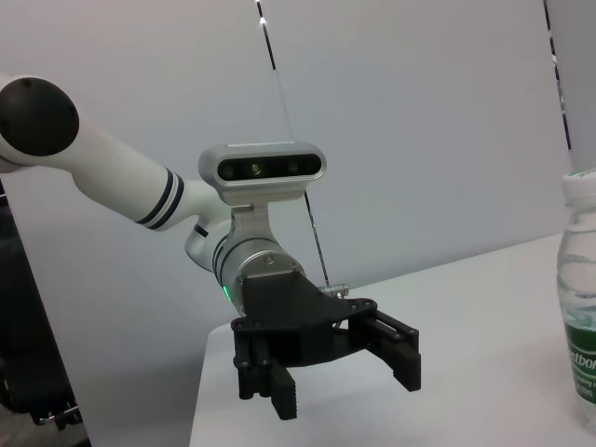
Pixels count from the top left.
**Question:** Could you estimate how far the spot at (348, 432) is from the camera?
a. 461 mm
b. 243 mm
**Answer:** a. 461 mm

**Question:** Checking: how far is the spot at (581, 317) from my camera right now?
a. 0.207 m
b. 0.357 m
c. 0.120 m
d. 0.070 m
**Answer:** b. 0.357 m

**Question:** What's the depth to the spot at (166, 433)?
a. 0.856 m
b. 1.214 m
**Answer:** a. 0.856 m

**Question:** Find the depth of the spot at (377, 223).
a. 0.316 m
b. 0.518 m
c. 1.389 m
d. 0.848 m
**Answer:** d. 0.848 m

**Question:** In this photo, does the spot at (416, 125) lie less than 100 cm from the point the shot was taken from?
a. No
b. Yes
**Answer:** b. Yes

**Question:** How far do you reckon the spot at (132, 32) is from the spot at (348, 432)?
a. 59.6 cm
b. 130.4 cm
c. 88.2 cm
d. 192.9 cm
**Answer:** a. 59.6 cm

